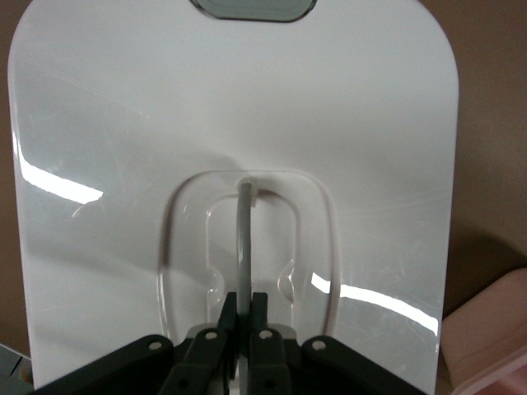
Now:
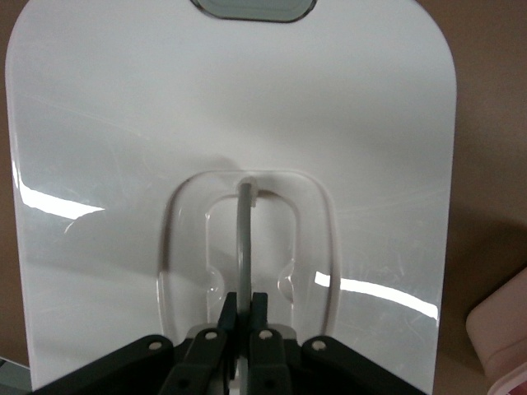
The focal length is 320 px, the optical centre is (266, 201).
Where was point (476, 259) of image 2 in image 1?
[452, 267]
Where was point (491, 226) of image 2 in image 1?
[468, 235]
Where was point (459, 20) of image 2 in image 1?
[446, 30]
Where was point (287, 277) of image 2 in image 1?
moved
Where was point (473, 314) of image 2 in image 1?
[446, 322]
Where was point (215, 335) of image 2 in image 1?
on the gripper
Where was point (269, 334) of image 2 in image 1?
on the gripper
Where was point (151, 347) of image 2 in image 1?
on the gripper
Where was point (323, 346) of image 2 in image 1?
on the gripper
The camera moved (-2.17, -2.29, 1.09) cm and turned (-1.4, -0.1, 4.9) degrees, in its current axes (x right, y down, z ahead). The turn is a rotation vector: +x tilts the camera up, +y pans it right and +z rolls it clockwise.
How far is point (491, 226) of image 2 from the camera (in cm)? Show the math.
Match in image 1: (468, 235)
Lens distortion: small
With the camera's turn undone = (468, 235) rotated by (1.4, 0.1, -4.9) degrees = (470, 210)
Disparity in x = 470 - 491 = -21 px
Pixels from centre = 470 - 266 = 204 px
Depth = (focal length * move right - pixels from centre * move ahead) / disparity = (320 * (-2.17) - 204 * 1.09) / (-21) = (-694.4 - 222.36) / (-21) = -916.76 / (-21) = 43.7 cm
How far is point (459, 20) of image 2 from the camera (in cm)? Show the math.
Match in image 1: (446, 30)
Lens distortion: small
With the camera's turn undone = (446, 30) rotated by (1.4, 0.1, -4.9) degrees = (433, 5)
Disparity in x = 433 - 459 = -26 px
Pixels from centre = 433 - 266 = 167 px
Depth = (focal length * move right - pixels from centre * move ahead) / disparity = (320 * (-2.17) - 167 * 1.09) / (-26) = (-694.4 - 182.03) / (-26) = -876.43 / (-26) = 33.7 cm
